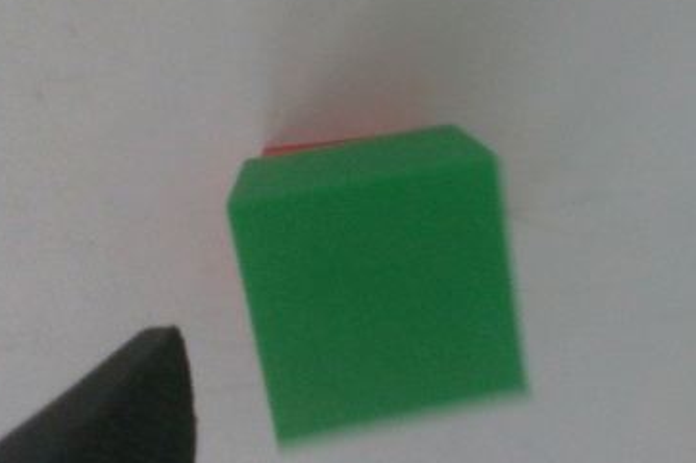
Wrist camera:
so is the green cube @ (375, 279) left of the tool tip or what
yep
I need the approach-axis distance from the fingertips to the green cube @ (375, 279). A rough figure will do.
about 3 cm
